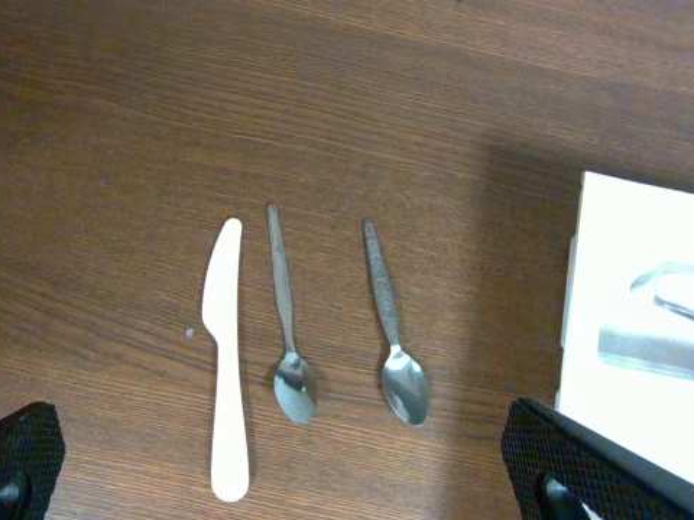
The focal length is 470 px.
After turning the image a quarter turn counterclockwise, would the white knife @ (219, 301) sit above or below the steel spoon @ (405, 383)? below
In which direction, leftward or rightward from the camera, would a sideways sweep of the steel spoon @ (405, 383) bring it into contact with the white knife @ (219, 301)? leftward
